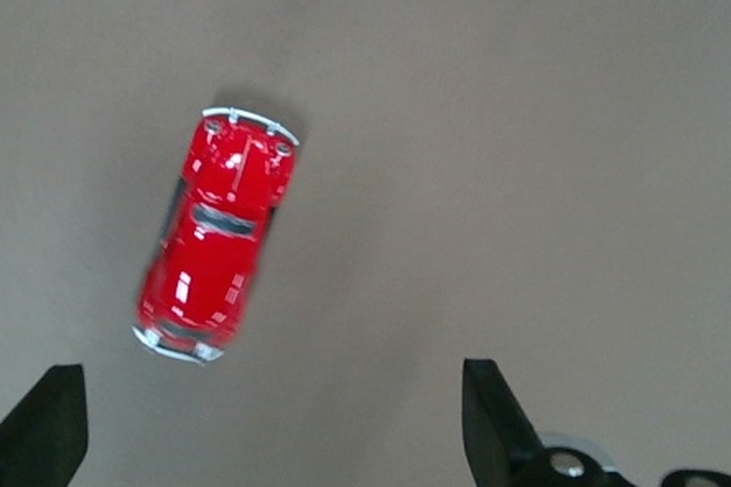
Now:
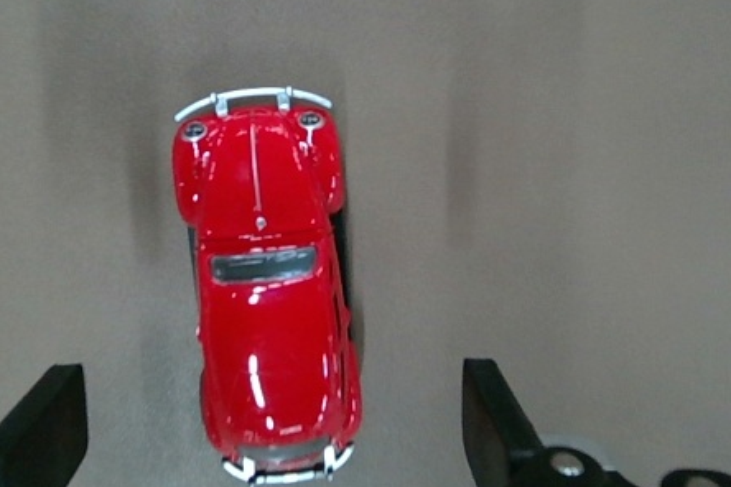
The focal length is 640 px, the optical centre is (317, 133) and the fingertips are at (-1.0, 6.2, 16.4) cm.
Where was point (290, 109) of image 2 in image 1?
[273, 136]
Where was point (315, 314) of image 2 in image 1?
[236, 262]
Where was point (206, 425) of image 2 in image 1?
[143, 301]
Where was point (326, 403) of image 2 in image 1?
[218, 317]
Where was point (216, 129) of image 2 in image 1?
[226, 130]
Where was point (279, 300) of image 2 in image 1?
[219, 244]
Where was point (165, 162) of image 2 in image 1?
[184, 134]
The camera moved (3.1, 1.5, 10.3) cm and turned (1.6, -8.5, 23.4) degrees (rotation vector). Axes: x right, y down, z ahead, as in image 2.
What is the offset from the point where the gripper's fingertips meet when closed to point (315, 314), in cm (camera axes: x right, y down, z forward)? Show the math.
Match in image 1: (236, 262)
Lens distortion: small
With the camera's turn undone = (236, 262) rotated by (-1.6, 8.5, -23.4) degrees = (390, 283)
Parallax in x = 390 − 315 = 75 px
Pixels from centre = 390 − 317 = 73 px
Depth = (focal length × move right − pixels from centre × move ahead) ÷ parallax = (640 × 3.1 − 73 × 10.3) ÷ 75 = (1984 − 751.9) ÷ 75 = 1232.1 ÷ 75 = 16.4 cm
Right of the camera = (x − centre x) × depth ÷ focal length = (315 − 317) × 16.4 ÷ 640 = -0.1 cm
Down from the camera = (y − centre y) × depth ÷ focal length = (314 − 133) × 16.4 ÷ 640 = 4.6 cm
From the fingertips = (right, down, depth) − fingertips = (-0.1, 4.6, 16.4) − (-1.0, 6.2, 16.4) = (0.9, -1.6, 0.0) cm
Between the fingers? maybe
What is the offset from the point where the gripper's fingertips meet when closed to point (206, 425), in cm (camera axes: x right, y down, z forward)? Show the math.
Match in image 1: (143, 301)
Lens distortion: small
With the camera's turn undone = (143, 301) rotated by (-1.6, 8.5, -23.4) degrees = (321, 352)
Parallax in x = 321 − 206 = 115 px
Pixels from centre = 321 − 317 = 4 px
Depth = (focal length × move right − pixels from centre × move ahead) ÷ parallax = (640 × 3.1 − 4 × 10.3) ÷ 115 = (1984 − 41.2) ÷ 115 = 1942.8 ÷ 115 = 16.9 cm
Right of the camera = (x − centre x) × depth ÷ focal length = (206 − 317) × 16.9 ÷ 640 = -2.9 cm
Down from the camera = (y − centre y) × depth ÷ focal length = (425 − 133) × 16.9 ÷ 640 = 7.7 cm
From the fingertips = (right, down, depth) − fingertips = (-2.9, 7.7, 16.9) − (-1.0, 6.2, 16.4) = (-1.9, 1.5, 0.5) cm
Between the fingers? maybe
